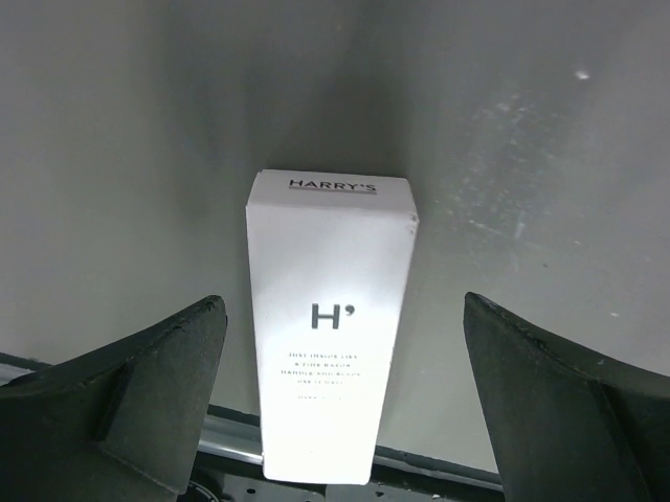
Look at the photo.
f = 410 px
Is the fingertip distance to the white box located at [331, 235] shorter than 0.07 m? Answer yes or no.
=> yes
